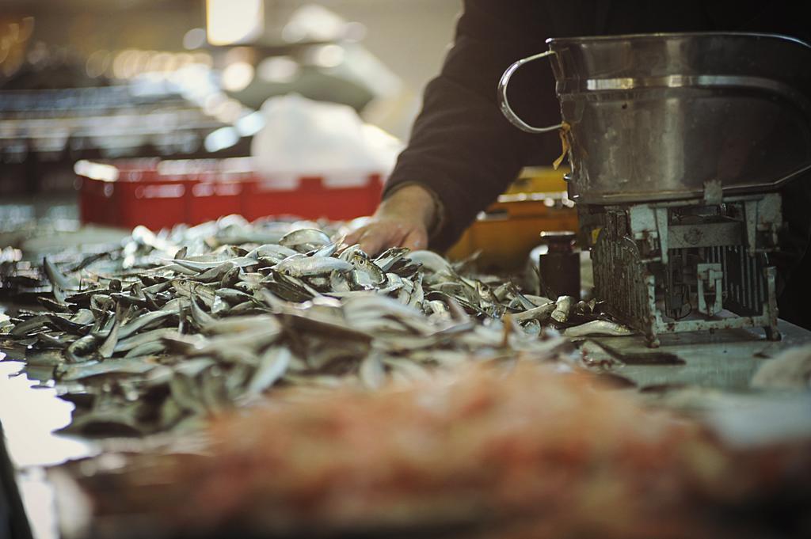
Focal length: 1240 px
The overall length of the red plastic crate works out to 0.6 m.
Between the bowl handle at (506,103) and the white plastic bag, the greater distance from the camera belongs to the white plastic bag.
distance from the white plastic bag at (318,144) to the bowl handle at (506,103) is roughly 1.2 m
